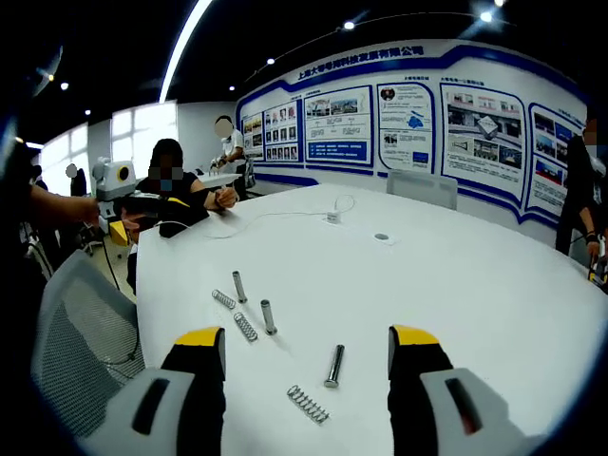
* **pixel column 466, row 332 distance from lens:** 8.1 inches
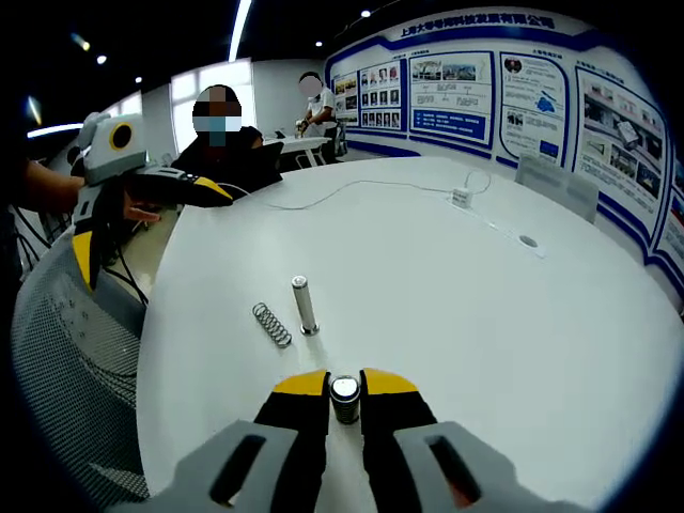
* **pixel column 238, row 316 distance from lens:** 8.2 inches
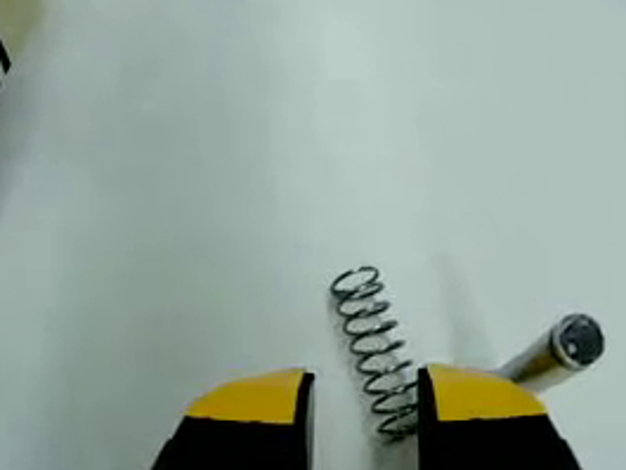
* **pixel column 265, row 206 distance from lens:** 6.7 inches
